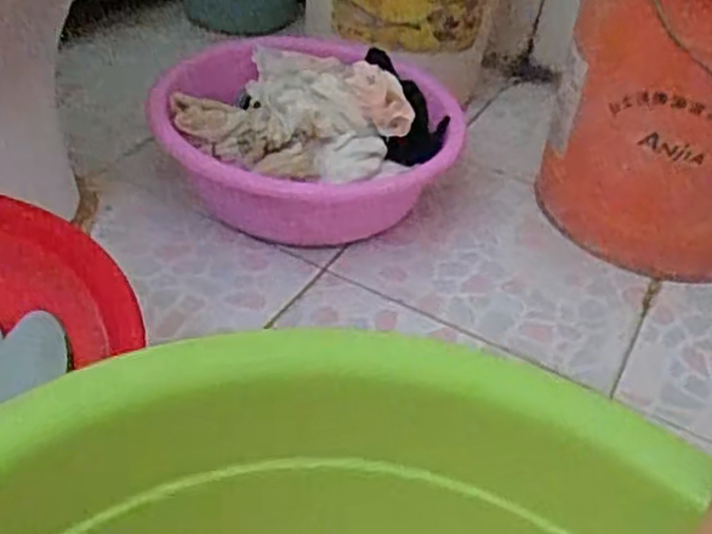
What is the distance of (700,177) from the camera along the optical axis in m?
0.79

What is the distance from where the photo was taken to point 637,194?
829mm

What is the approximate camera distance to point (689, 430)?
2.331 feet

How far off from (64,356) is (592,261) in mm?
556

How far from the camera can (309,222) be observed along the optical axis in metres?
0.81

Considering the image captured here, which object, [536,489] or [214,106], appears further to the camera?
[214,106]

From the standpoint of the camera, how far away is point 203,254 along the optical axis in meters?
0.81

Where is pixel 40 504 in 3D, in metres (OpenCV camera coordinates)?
(-0.156, 0.117, 0.402)

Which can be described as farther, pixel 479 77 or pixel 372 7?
pixel 479 77

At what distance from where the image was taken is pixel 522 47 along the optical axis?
114.6cm

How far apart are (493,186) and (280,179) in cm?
35.5

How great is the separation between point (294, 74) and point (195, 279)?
0.29 m

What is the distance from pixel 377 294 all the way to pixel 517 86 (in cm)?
52.2

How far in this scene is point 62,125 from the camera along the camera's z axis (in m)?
0.92

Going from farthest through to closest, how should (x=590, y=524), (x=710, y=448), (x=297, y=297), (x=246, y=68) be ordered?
(x=246, y=68), (x=297, y=297), (x=710, y=448), (x=590, y=524)

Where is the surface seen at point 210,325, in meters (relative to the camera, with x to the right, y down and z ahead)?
(-0.136, 0.055, 0.758)

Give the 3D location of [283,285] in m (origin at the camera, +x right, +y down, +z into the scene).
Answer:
(-0.071, 0.018, 0.784)

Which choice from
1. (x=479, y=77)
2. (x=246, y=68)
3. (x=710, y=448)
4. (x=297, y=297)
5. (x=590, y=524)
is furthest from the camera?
(x=479, y=77)

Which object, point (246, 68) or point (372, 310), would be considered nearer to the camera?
point (372, 310)

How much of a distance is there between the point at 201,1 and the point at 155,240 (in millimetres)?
601

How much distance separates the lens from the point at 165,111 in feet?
2.72

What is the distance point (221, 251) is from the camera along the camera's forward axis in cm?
81.2

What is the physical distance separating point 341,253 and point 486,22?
41.3 cm
